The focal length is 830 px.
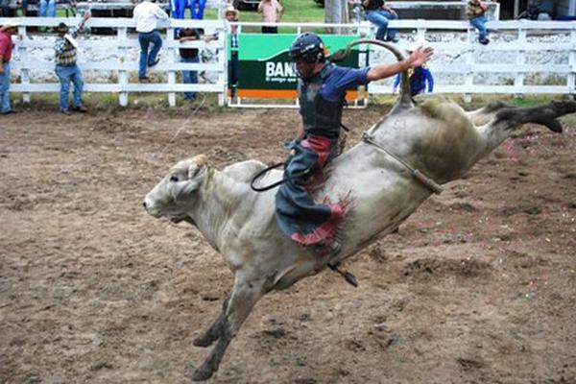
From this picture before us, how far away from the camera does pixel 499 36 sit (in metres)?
16.0

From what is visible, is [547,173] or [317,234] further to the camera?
[547,173]

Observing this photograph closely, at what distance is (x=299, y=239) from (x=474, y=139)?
1391mm

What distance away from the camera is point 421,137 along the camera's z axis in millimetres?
5227

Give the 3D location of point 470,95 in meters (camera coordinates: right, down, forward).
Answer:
(3.39, -1.79, 15.38)

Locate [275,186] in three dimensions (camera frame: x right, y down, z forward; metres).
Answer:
(-0.08, -0.03, 5.16)

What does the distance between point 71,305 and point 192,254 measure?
4.73ft

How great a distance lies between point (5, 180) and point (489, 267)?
605cm

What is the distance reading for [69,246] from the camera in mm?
7969

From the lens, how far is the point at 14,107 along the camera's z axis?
48.1ft

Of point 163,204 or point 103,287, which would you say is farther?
point 103,287

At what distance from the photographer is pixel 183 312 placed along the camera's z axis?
648cm

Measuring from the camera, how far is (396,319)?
247 inches

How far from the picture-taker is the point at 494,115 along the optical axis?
18.8ft

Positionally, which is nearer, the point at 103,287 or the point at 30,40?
the point at 103,287

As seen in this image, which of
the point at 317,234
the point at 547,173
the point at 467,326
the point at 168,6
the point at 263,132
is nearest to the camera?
the point at 317,234

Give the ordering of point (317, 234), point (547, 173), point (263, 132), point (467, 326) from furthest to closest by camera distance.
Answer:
1. point (263, 132)
2. point (547, 173)
3. point (467, 326)
4. point (317, 234)

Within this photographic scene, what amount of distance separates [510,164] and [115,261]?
5.64 m

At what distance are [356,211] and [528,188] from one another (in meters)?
5.10

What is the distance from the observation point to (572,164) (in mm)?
10703

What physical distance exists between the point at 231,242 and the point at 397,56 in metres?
1.59

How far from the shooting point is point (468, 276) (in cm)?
706

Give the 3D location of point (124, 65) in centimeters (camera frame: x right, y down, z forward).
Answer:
(-292, -225, 1478)
